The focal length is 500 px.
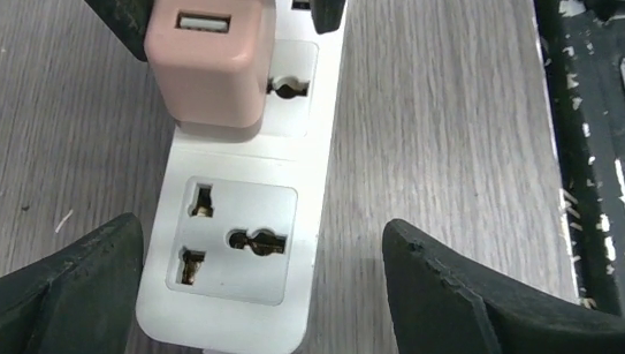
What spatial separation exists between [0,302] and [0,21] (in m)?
0.177

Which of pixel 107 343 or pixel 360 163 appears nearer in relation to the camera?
pixel 107 343

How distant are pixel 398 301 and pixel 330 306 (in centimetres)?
3.8

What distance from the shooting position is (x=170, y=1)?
0.110 metres

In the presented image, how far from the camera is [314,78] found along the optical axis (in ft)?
0.505

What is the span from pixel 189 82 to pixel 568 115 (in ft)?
0.458

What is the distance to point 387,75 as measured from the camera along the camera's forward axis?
19.1 centimetres

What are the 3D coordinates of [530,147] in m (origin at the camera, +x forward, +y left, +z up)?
(0.181, -0.076, 0.011)

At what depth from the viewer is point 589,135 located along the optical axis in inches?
7.12

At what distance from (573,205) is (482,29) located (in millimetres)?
73

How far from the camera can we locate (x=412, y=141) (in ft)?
0.598

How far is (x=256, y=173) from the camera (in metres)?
0.145

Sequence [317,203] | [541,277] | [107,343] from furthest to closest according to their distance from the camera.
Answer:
[541,277], [317,203], [107,343]

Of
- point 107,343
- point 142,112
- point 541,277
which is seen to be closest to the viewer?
point 107,343

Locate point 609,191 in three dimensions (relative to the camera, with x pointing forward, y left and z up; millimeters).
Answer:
(175, -99, -5)

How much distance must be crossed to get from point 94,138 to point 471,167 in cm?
14.0

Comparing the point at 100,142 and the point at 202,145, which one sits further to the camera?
the point at 100,142

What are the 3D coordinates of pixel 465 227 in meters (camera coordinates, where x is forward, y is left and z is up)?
(0.172, -0.051, -0.017)

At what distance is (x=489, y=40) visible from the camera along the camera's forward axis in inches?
7.66

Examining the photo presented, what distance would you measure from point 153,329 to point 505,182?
12.4 centimetres

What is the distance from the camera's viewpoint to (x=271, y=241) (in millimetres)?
142

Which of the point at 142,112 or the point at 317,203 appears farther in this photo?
the point at 142,112

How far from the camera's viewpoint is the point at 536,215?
0.568 feet
